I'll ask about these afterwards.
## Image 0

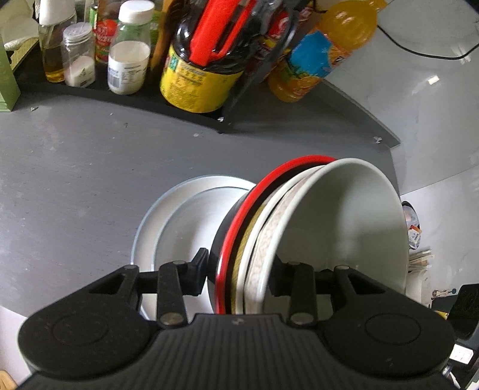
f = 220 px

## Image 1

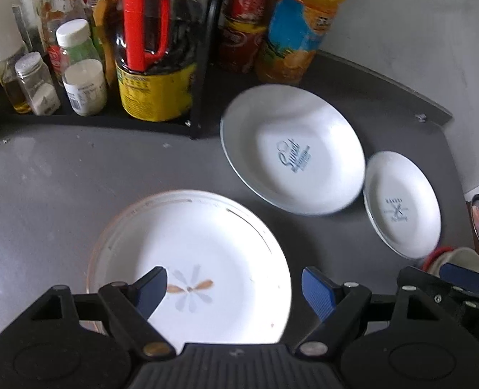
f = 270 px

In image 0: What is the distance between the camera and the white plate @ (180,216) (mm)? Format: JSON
{"estimate_mm": 249}

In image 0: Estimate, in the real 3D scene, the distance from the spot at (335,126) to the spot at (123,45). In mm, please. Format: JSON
{"estimate_mm": 478}

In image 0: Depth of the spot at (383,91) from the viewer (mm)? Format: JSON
{"estimate_mm": 430}

